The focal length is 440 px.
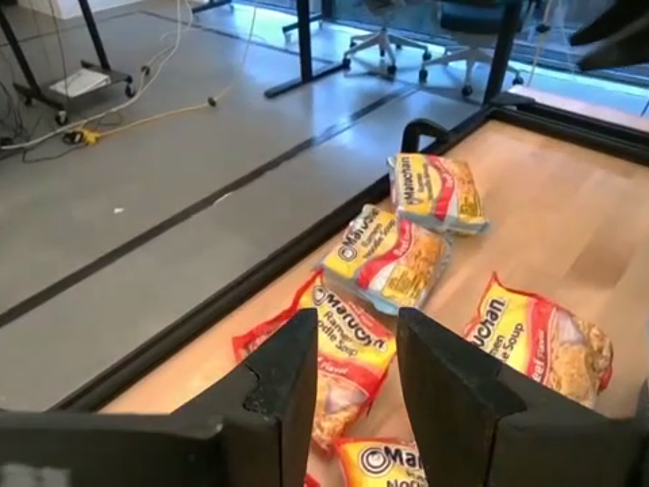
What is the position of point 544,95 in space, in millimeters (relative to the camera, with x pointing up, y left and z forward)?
(275, -407, 818)

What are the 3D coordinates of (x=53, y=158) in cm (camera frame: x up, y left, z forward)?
(47.2, 151.6, 240.1)

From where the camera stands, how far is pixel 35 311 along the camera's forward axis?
158.2cm

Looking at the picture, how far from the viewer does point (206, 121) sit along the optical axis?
2.700m

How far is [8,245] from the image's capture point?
1.871 meters

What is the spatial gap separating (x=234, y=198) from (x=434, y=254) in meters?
1.721

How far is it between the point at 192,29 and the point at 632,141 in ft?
14.056

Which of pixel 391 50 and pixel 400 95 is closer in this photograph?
pixel 400 95

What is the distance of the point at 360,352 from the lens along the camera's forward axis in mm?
366

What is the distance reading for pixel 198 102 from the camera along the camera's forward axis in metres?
2.903

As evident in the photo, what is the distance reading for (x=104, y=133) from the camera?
8.574ft

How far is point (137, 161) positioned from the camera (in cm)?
235.6

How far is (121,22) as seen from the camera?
14.163ft

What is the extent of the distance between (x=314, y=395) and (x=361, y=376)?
0.272 meters

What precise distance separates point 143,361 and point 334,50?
11.491 feet

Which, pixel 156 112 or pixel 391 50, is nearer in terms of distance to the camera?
pixel 156 112

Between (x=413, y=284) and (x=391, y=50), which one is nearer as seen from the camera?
(x=413, y=284)

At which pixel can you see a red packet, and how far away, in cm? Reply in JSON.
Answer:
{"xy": [338, 355], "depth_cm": 36.9}
